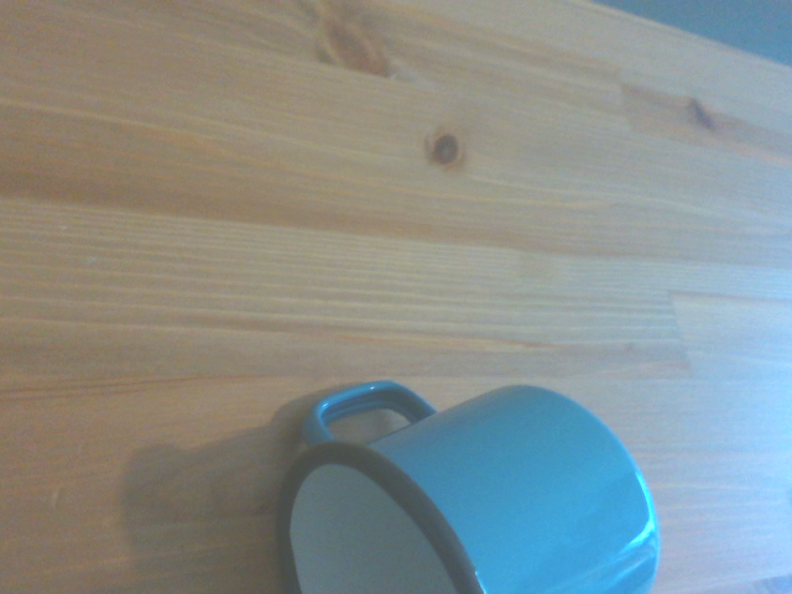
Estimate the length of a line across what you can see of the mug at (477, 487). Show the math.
Real span ≈ 10.7 cm
Opposite edges: (282, 487), (647, 487)
Span in pixels = 647 - 282 = 365 px
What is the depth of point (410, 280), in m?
0.30
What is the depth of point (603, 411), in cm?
32.8
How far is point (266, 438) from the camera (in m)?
0.25
